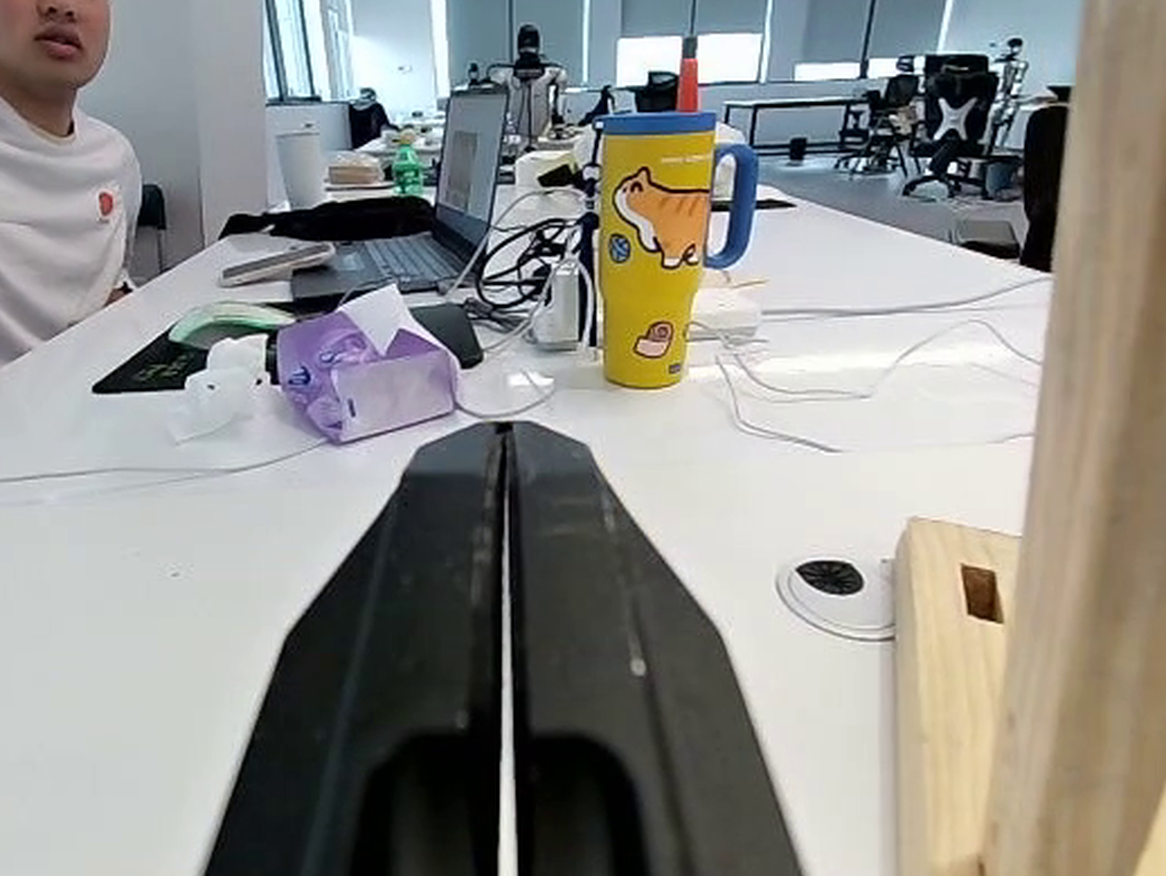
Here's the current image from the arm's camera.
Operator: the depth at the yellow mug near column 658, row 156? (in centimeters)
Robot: About 48.8 centimeters
